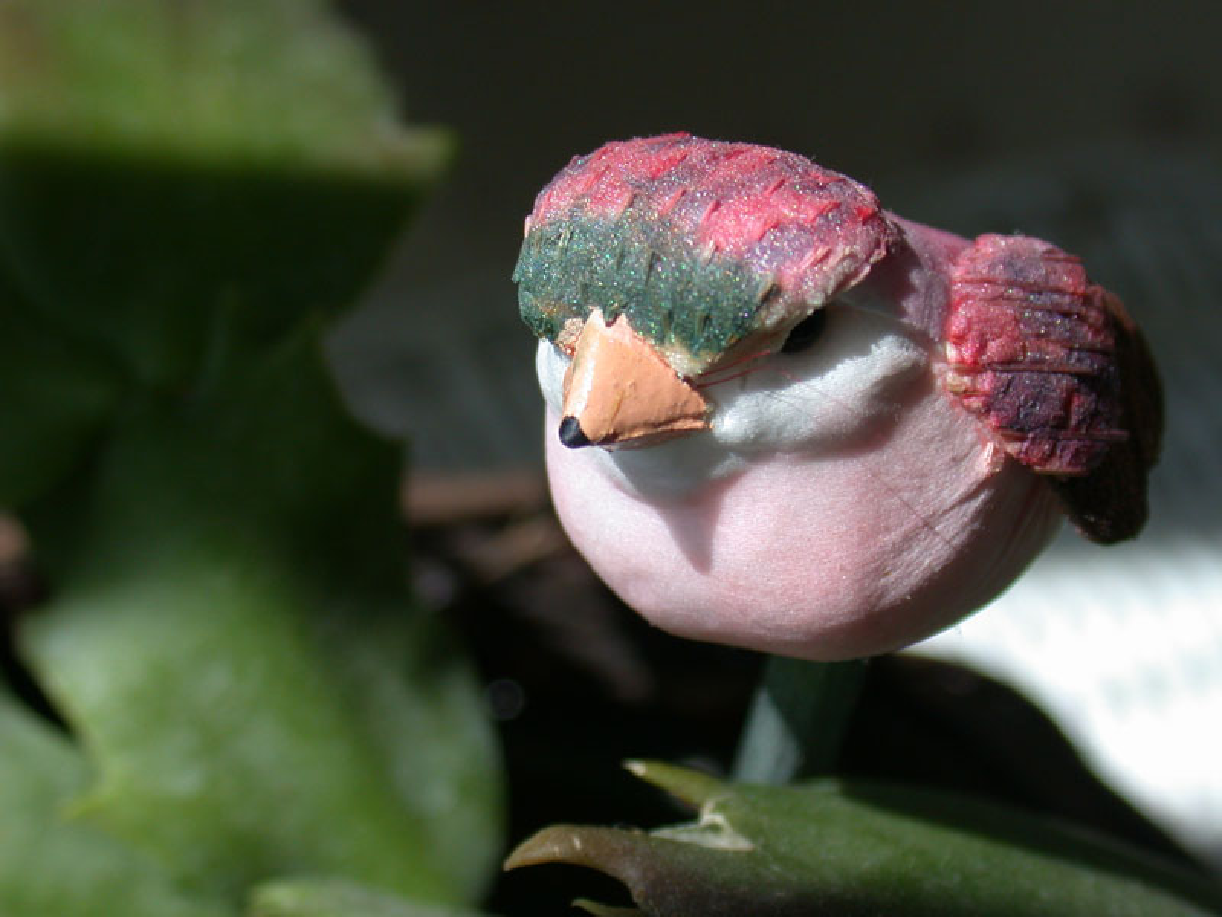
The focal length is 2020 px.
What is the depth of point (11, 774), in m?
0.133
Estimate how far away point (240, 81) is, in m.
0.144
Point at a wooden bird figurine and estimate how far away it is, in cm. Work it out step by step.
Pixel: (817, 396)
Edge pixels: (524, 309), (1143, 497)
Apparent span = sqrt((1143 - 524)^2 + (497 - 309)^2) = 647 px
Real span: about 3.1 cm
Distance = focal length * real span / apparent span = 2020 * 3.1 / 647 = 9.7 cm
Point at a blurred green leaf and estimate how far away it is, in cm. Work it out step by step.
Pixel: (263, 648)
Edge pixels: (144, 401), (396, 891)
Apparent span = sqrt((396 - 144)^2 + (891 - 401)^2) = 551 px
Real span: about 3.5 cm
Distance = focal length * real span / apparent span = 2020 * 3.5 / 551 = 12.8 cm
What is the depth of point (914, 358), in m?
0.094
